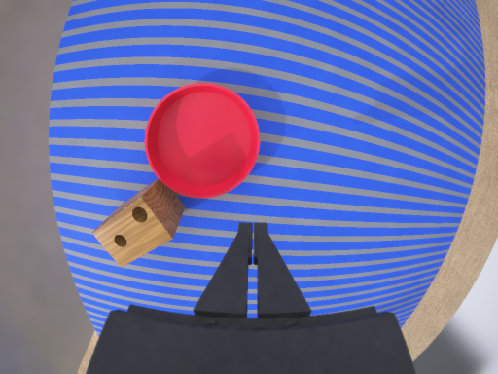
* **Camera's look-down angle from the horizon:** 71 deg
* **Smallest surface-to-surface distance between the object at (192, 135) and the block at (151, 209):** 0.2 inches
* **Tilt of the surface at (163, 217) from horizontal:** 89 deg
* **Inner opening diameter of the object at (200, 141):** 4.7 inches
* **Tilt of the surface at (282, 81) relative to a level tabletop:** 0 deg
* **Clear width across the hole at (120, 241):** 0.6 inches
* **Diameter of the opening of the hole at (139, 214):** 0.6 inches
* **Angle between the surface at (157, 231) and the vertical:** 90 deg
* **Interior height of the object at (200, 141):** 1.0 inches
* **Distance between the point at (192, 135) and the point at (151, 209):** 4.0 inches
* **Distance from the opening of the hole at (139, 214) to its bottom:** 0.7 inches
